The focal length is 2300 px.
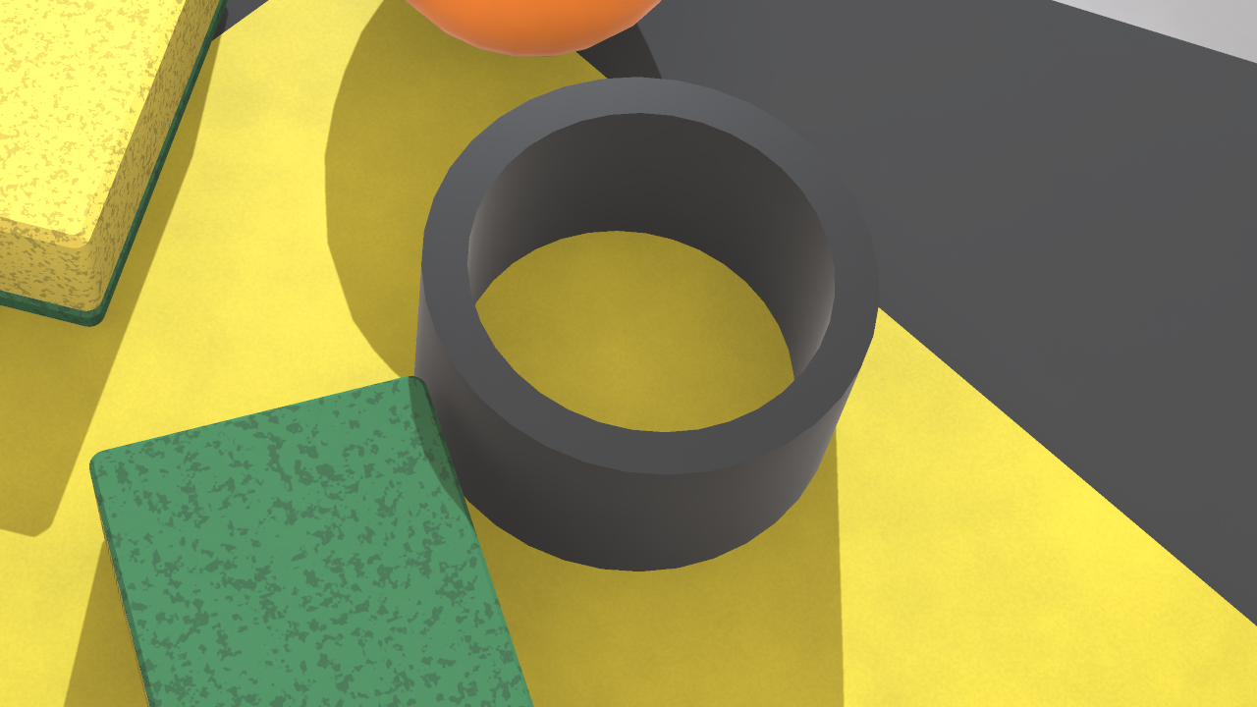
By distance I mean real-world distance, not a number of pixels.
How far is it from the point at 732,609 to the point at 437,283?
3.74 inches

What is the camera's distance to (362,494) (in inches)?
17.89

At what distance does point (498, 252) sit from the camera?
51.1 centimetres

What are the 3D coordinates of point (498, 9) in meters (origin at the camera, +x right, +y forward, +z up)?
(-0.029, 0.509, 0.076)

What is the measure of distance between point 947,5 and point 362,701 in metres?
0.247

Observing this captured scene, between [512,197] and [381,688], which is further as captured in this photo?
[512,197]

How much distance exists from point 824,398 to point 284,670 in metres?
0.119

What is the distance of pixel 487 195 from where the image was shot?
47.8cm

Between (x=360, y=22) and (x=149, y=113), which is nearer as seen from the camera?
(x=149, y=113)

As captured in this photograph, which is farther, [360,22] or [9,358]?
[360,22]

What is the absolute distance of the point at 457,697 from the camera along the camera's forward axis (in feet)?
1.432

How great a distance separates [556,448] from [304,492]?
0.166ft

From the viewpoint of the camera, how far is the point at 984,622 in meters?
0.494

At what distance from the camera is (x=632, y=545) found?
0.479 meters

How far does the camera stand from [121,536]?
0.444 meters

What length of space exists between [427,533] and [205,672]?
0.051m

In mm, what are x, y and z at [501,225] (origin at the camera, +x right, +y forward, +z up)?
(-28, 501, 28)

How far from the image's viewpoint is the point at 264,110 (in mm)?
536

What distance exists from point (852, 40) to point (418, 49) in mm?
107

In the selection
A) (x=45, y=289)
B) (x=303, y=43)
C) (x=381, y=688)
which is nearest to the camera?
(x=381, y=688)

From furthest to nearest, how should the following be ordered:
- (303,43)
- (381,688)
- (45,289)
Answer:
(303,43)
(45,289)
(381,688)

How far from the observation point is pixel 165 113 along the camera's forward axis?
0.514m

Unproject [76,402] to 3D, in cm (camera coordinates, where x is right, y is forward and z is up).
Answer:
(-11.9, 49.5, -1.0)
